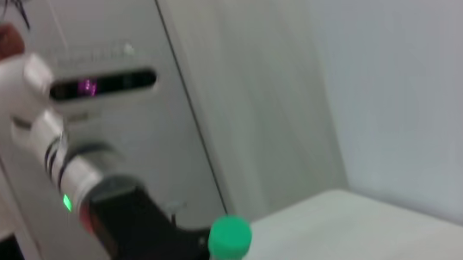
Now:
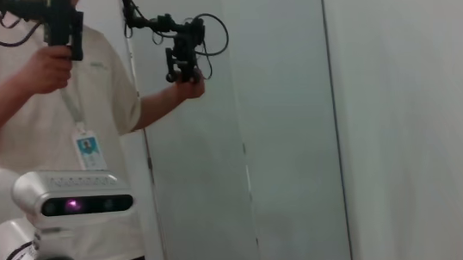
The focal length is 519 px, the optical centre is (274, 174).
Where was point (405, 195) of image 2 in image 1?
[254, 122]
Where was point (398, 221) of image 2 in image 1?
[252, 147]
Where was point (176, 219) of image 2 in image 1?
[38, 197]
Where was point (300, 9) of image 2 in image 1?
out of view
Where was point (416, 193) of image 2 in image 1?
[262, 117]
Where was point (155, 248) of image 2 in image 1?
[22, 231]
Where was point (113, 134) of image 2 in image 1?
out of view
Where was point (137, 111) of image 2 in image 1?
out of view
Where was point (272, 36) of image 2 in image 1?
out of view
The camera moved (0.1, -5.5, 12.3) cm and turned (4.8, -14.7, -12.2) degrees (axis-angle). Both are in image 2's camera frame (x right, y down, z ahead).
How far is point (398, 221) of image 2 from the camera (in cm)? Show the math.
In image 1: (252, 147)
Lens distortion: small
Corrected for the turn = (252, 147) rotated by (-4.8, 14.7, 12.2) degrees = (388, 201)
Disparity in y = 201 - 221 = -20 px
Pixels from centre = 201 - 174 = 27 px
Depth = (focal length * move down - pixels from centre * move ahead) / disparity = (519 * (-5.5) - 27 * 12.3) / (-20) = (-2854.5 - 332.1) / (-20) = -3186.6 / (-20) = 159.3 cm
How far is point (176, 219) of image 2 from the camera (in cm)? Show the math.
In image 1: (38, 197)
Lens distortion: small
Corrected for the turn = (38, 197) rotated by (-4.8, 14.7, 12.2) degrees = (179, 204)
Disparity in y = 204 - 219 = -15 px
Pixels from centre = 204 - 174 = 30 px
Depth = (focal length * move down - pixels from centre * move ahead) / disparity = (519 * (-5.5) - 30 * 12.3) / (-15) = (-2854.5 - 369) / (-15) = -3223.5 / (-15) = 214.9 cm
